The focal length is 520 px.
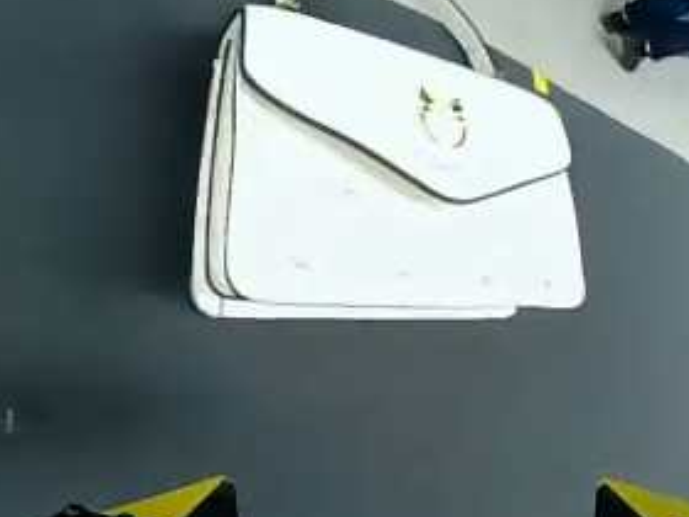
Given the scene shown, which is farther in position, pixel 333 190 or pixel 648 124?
pixel 648 124

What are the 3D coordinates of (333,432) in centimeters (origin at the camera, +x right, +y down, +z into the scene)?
(-0.7, 8.9, 25.8)

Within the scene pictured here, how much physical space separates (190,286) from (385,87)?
0.407 ft

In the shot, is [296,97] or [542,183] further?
[542,183]

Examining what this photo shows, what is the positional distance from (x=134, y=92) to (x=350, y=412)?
197 mm

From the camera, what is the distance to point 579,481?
1.118 feet

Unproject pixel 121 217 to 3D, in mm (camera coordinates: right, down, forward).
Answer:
(-103, -20, 225)

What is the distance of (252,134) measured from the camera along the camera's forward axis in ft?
0.63

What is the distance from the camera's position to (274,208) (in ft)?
0.63

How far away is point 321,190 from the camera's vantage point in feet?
0.66

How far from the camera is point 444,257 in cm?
22.5

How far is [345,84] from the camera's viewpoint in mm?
215

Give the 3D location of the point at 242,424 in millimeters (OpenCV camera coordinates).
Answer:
(-50, 78, 237)

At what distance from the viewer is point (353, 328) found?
27.3 cm

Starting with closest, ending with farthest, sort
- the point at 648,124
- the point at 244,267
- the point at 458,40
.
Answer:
the point at 244,267
the point at 458,40
the point at 648,124

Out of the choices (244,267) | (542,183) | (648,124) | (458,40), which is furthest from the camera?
(648,124)

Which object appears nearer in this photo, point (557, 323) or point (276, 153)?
point (276, 153)

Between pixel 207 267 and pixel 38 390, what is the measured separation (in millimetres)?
101

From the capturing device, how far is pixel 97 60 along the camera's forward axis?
8.96 inches

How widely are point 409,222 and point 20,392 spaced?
7.34 inches

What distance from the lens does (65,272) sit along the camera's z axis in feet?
0.69

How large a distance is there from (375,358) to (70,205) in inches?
6.86

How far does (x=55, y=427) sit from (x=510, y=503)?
0.28 metres
